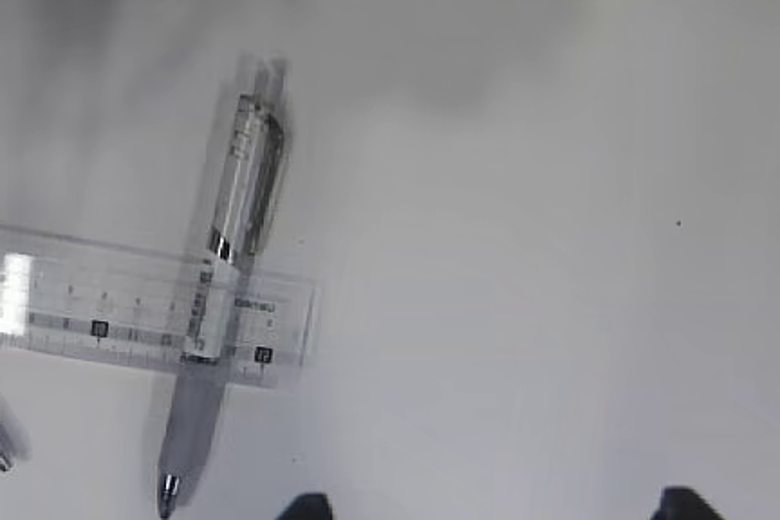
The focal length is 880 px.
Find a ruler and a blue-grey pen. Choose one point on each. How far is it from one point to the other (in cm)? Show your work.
Ruler: pixel (67, 297), depth ≈ 27.6 cm
Blue-grey pen: pixel (251, 167), depth ≈ 28.0 cm
Gap across the image ≈ 6.9 cm
Depth gap = 28.0 − 27.6 = 0.4 cm
Total distance = √(gap across the image² + depth gap²) = √(6.9² + 0.4²) = 6.9 cm
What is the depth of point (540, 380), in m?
0.308
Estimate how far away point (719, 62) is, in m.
0.303
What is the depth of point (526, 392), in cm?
30.8
